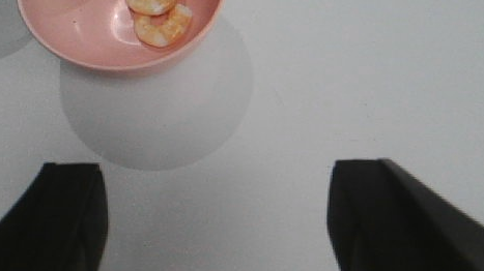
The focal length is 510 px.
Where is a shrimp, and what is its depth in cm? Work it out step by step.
Location: (169, 32)
Edges: (136, 33), (190, 21)
Apparent size = √((190 - 136)² + (33 - 21)²) = 55 px
Actual size ≈ 3.9 cm
Distance from the camera = focal length × actual size / apparent size = 510 × 3.9 / 55 = 36.2 cm
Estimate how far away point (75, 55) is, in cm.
33.7
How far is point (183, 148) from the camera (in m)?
0.344
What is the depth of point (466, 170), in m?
0.341
